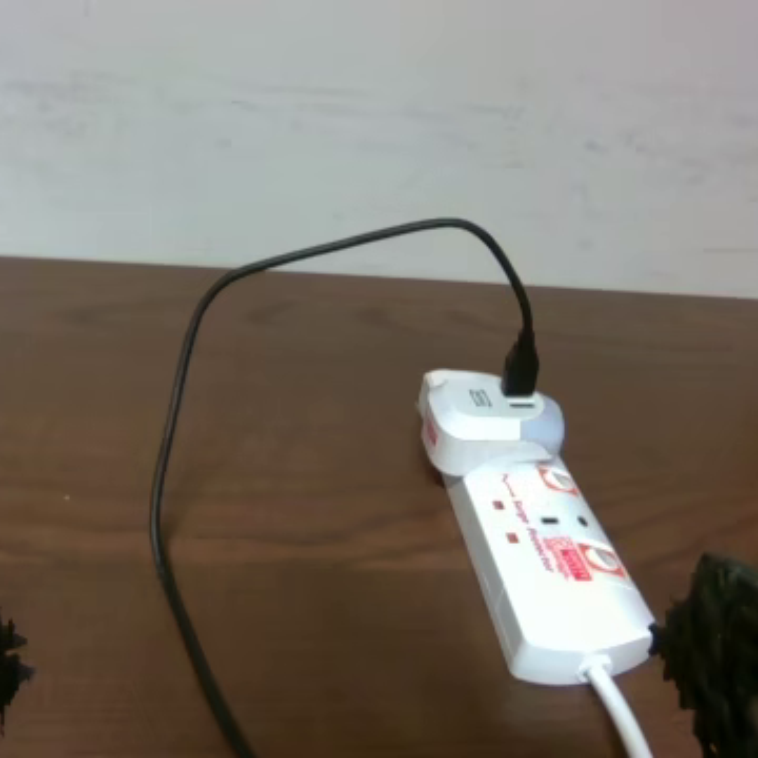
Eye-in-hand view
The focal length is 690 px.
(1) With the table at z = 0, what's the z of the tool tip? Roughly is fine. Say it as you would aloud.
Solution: sixteen centimetres
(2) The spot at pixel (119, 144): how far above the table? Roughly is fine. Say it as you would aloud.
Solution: ten centimetres
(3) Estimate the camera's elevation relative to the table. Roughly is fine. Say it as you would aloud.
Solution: twenty-four centimetres
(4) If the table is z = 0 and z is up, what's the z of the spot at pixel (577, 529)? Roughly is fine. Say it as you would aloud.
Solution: three centimetres
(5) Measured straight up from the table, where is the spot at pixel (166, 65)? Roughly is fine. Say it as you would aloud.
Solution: seventeen centimetres
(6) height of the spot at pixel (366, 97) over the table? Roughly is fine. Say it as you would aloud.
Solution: fifteen centimetres
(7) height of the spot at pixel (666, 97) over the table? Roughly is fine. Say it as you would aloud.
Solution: seventeen centimetres
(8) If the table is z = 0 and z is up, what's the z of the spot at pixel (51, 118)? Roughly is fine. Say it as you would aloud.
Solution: twelve centimetres
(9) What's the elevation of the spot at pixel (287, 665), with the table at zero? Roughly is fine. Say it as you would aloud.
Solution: zero centimetres
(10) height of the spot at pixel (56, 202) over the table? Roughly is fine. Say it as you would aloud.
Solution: five centimetres
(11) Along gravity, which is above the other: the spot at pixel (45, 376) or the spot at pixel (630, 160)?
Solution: the spot at pixel (630, 160)
